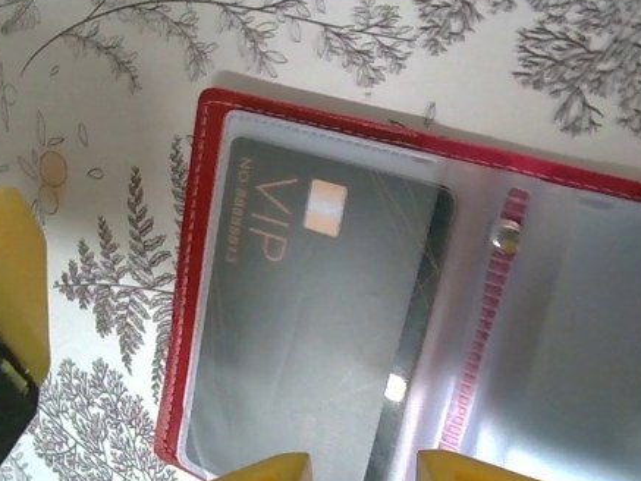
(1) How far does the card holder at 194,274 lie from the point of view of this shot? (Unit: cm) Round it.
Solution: 15
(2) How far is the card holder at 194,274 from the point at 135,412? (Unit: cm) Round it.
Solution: 6
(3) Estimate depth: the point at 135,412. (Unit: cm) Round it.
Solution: 18
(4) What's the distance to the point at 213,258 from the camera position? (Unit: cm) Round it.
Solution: 14
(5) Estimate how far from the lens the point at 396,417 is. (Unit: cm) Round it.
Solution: 12
